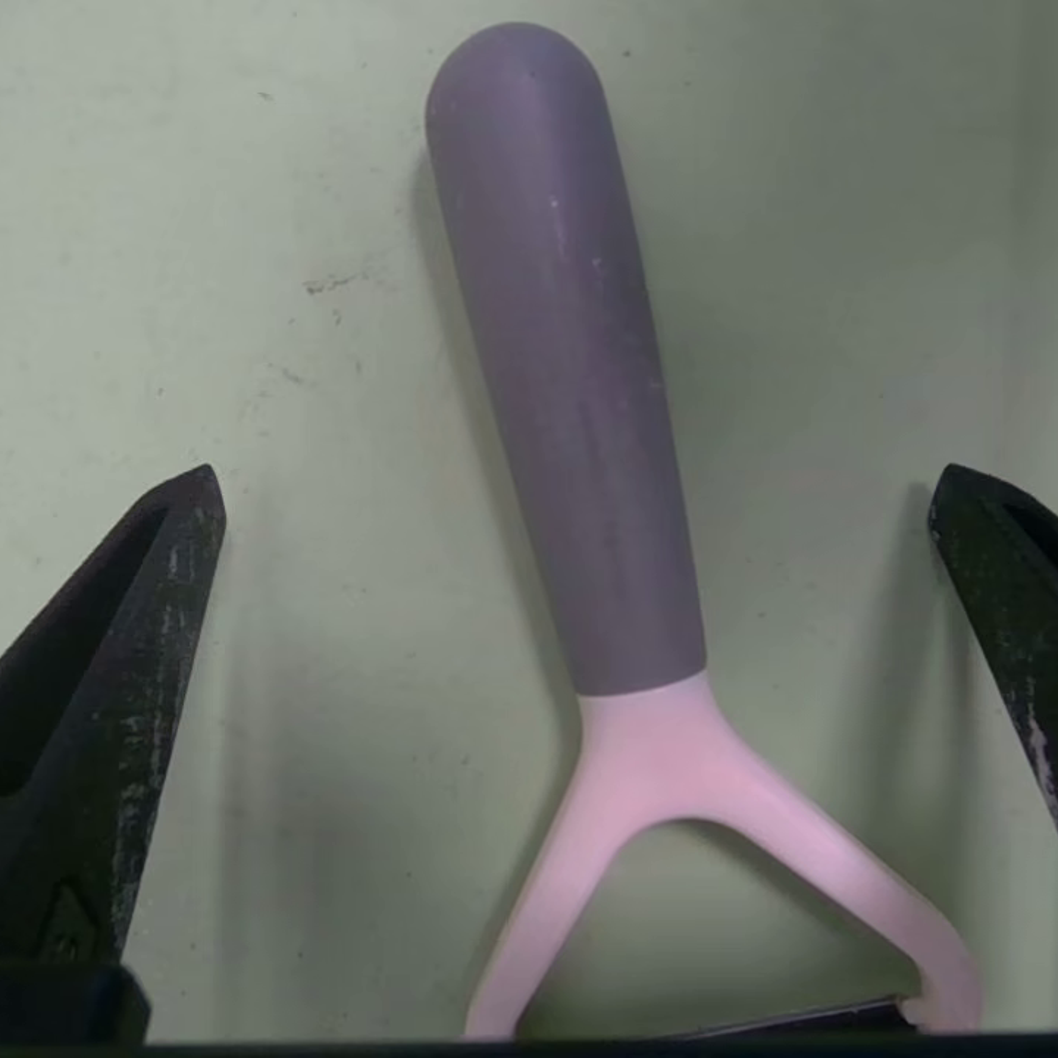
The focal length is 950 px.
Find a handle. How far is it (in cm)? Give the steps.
Location: (523, 152)
Endpoints: (486, 377), (655, 339)
Span in pixels = sqrt((655 - 486)^2 + (377 - 339)^2) = 173 px
Actual span ≈ 2.1 cm
Distance from the camera = focal length * actual span / span in pixels = 950 * 2.1 / 173 = 11.5 cm
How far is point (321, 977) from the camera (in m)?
0.133
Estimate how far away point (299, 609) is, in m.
0.134
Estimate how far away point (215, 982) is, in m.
0.134
